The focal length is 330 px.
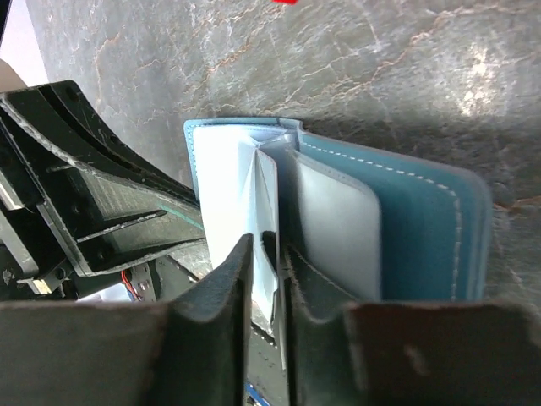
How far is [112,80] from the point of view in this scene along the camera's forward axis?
11.28 inches

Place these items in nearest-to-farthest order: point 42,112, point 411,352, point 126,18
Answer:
point 411,352, point 42,112, point 126,18

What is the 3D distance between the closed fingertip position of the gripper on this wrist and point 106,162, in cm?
9.2

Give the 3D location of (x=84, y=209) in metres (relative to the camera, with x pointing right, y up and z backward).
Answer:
(-0.100, -0.003, -0.178)

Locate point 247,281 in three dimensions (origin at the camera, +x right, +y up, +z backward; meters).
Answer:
(-0.007, -0.024, -0.103)

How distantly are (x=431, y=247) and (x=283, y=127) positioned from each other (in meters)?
0.08

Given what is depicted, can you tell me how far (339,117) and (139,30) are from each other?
0.565 ft

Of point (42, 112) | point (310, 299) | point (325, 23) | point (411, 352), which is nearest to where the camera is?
point (411, 352)

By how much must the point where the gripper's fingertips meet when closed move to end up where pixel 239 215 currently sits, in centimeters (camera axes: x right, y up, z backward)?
(-1.2, 1.2, -0.7)

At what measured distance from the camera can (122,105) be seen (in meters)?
0.28

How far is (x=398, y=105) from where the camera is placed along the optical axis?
0.328 feet

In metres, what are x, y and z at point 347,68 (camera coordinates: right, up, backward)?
(0.026, 0.045, -0.110)

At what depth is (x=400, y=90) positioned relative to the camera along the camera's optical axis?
0.322 feet

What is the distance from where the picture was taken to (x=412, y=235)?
0.298 ft

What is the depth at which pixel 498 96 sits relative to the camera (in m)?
0.08

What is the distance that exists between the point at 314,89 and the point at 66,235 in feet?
0.47

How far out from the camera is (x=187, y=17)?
0.564ft

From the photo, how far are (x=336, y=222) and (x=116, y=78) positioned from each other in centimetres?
25.3

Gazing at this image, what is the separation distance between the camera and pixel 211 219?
17.2cm

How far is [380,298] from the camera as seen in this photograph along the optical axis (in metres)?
0.10

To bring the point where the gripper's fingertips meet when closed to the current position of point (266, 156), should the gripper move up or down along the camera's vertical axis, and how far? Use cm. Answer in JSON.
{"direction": "up", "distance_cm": 3.6}

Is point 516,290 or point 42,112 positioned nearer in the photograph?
point 516,290

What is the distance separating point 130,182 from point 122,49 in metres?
0.14

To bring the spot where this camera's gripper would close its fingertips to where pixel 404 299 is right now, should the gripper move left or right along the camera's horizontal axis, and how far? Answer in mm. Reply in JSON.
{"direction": "right", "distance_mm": 43}

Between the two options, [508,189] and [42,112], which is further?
[42,112]

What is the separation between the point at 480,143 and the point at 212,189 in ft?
0.38

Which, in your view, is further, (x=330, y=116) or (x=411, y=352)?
(x=330, y=116)
